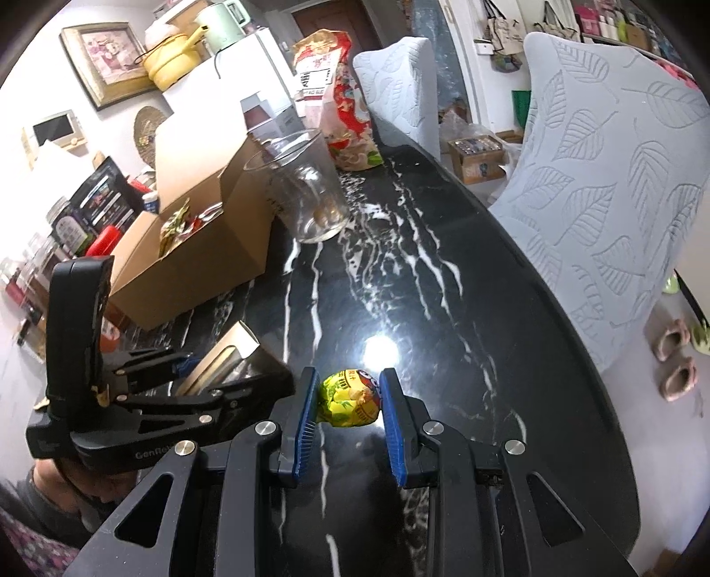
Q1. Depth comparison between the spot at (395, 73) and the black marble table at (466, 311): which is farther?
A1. The spot at (395, 73).

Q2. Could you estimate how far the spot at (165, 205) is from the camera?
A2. 41.9cm.

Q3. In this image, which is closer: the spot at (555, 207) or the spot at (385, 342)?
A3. The spot at (385, 342).

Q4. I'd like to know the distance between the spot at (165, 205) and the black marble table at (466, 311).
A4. 53.8cm.

